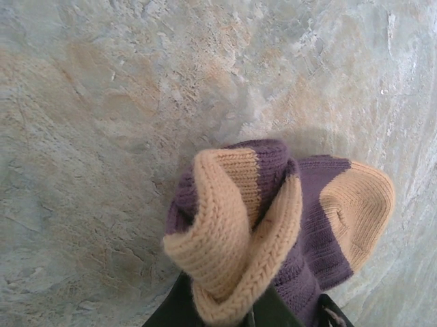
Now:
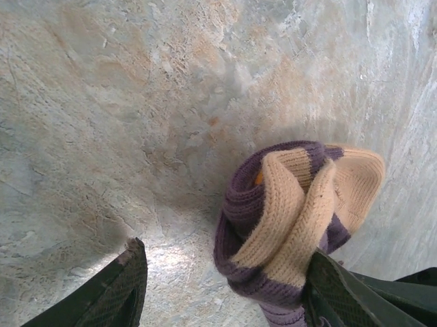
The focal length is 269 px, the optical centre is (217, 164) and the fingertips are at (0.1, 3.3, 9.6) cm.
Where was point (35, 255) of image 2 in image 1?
[44, 290]
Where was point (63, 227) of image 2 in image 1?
[72, 261]
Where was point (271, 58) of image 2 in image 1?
[285, 80]
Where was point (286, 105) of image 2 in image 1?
[301, 126]
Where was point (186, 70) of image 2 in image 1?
[196, 97]
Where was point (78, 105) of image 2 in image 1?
[86, 139]
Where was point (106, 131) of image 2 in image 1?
[115, 163]
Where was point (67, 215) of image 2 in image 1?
[75, 250]
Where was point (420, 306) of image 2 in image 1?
out of view
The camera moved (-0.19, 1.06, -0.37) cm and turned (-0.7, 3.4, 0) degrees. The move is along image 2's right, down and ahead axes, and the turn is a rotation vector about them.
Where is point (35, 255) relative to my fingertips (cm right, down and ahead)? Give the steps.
In image 1: (44, 290)
Lens distortion: small
Without the rotation = (44, 290) rotated by (0.7, -3.4, 0) degrees = (22, 291)
Disparity in y = 291 - 255 = 36 px
Pixels from centre = 291 - 164 = 127 px
Depth = (focal length × move down - pixels from centre × move ahead) / disparity = (269 × 1.06 - 127 × (-0.37)) / 36 = (285.14 - (-46.99)) / 36 = 332.13 / 36 = 9.2 cm
Right of the camera ≈ -6.4 cm
Down from the camera ≈ 3.2 cm
Offset = (right, down, depth) - fingertips = (-6.4, 3.2, 9.2) - (0.1, 3.3, 9.6) = (-6.5, -0.1, -0.4) cm
Between the fingers? no
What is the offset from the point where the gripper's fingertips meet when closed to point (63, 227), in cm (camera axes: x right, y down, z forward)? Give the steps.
In image 1: (72, 261)
Lens distortion: small
Without the rotation = (72, 261) rotated by (0.7, -3.4, 0) degrees = (51, 261)
Disparity in y = 261 - 227 = 34 px
Pixels from centre = 261 - 164 = 97 px
Depth = (focal length × move down - pixels from centre × move ahead) / disparity = (269 × 1.06 - 97 × (-0.37)) / 34 = (285.14 - (-35.89)) / 34 = 321.03 / 34 = 9.4 cm
Right of the camera = (x - centre x) × depth / focal length = (63 - 217) × 9.4 / 269 = -5.4 cm
Down from the camera = (y - centre y) × depth / focal length = (227 - 164) × 9.4 / 269 = 2.2 cm
Offset = (right, down, depth) - fingertips = (-5.4, 2.2, 9.4) - (0.1, 3.3, 9.6) = (-5.5, -1.1, -0.2) cm
Between the fingers? no
